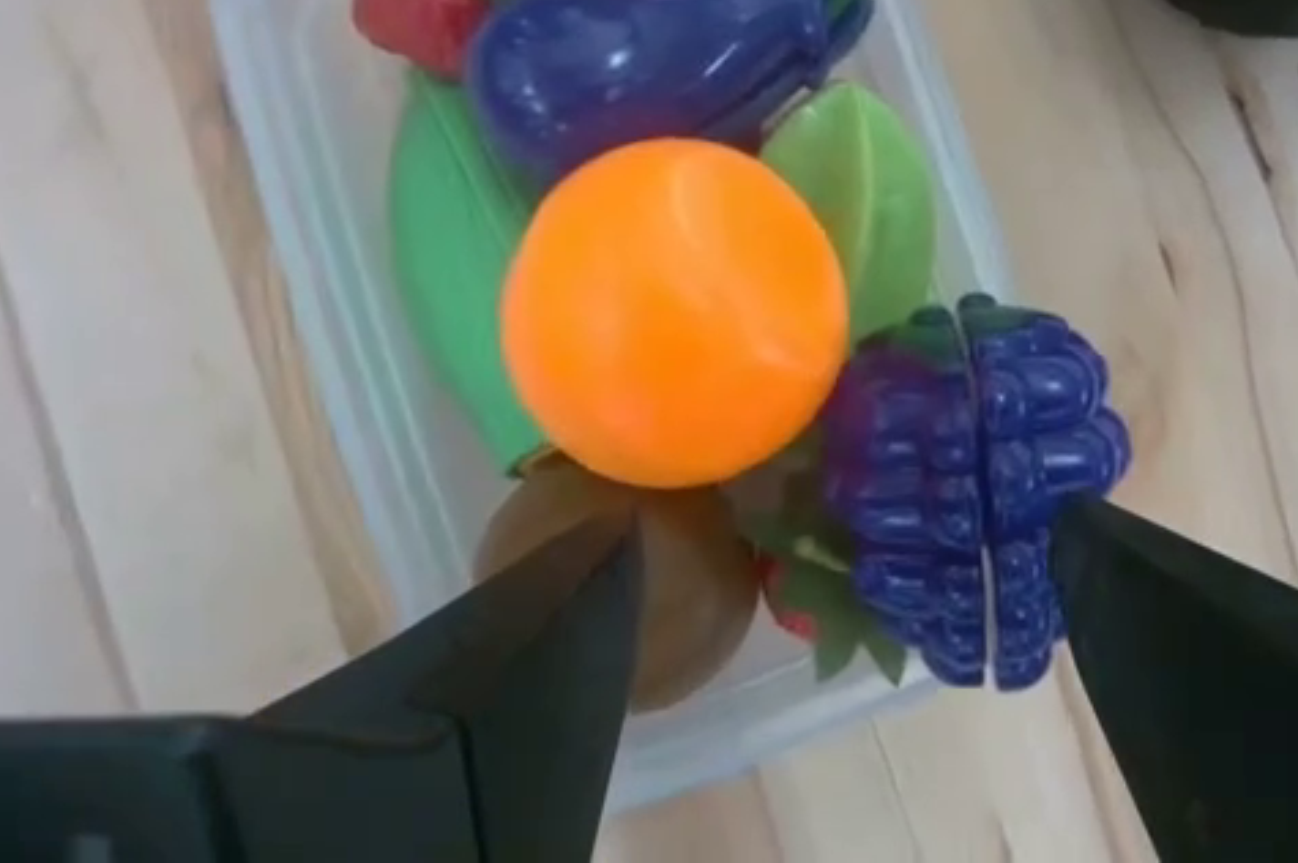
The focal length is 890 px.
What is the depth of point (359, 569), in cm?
20.0
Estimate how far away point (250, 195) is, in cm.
20.2
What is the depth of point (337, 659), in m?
0.198
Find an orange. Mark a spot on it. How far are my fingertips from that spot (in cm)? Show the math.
Where the fingertips would meet: at (851, 529), depth ≈ 10.9 cm
Orange: at (673, 309), depth ≈ 11.8 cm
Forward = object depth - fingertip depth = 11.8 - 10.9 = 0.9 cm
Right of the fingertips ≈ -2.3 cm
Down from the fingertips ≈ -2.8 cm
Straight-line distance = √(forward² + right² + down²) = √(0.9² + (-2.3)² + (-2.8)²) = 3.7 cm
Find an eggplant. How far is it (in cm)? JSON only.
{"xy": [657, 50], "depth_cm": 13.8}
